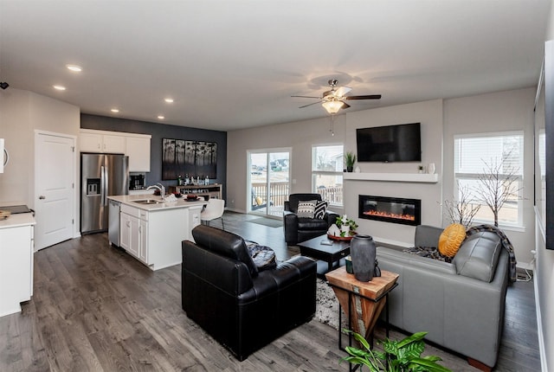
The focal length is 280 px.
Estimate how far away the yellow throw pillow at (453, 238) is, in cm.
283.6
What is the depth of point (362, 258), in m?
2.07
